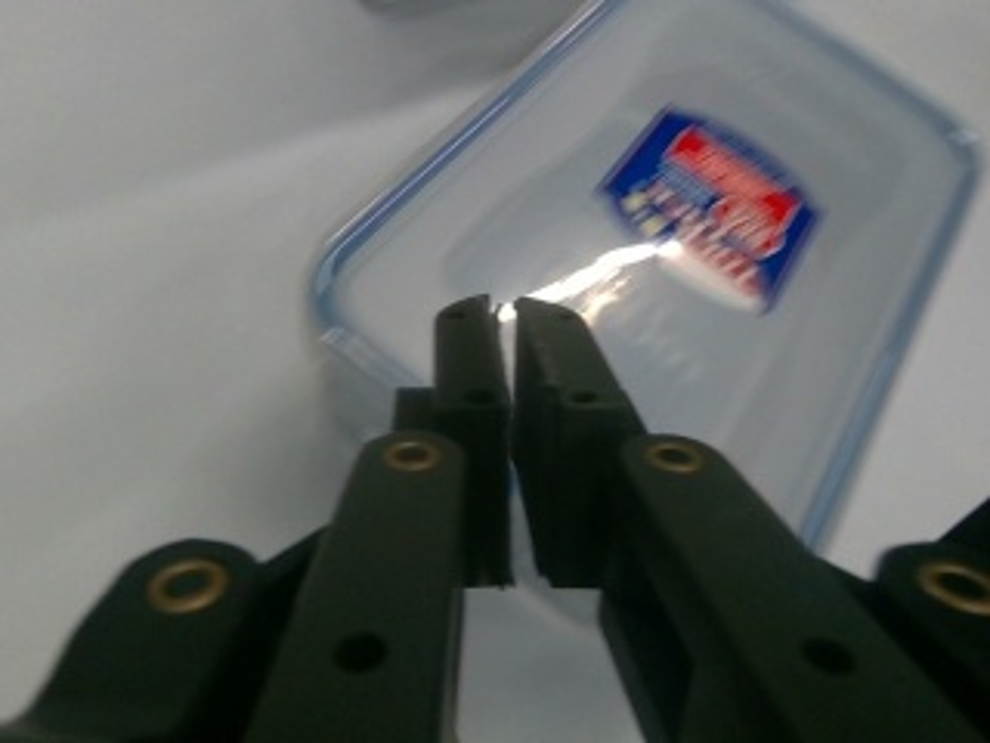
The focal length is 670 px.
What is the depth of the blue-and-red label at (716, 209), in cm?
16.9
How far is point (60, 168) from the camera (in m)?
0.211
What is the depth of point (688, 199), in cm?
16.7
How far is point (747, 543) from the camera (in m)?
0.063
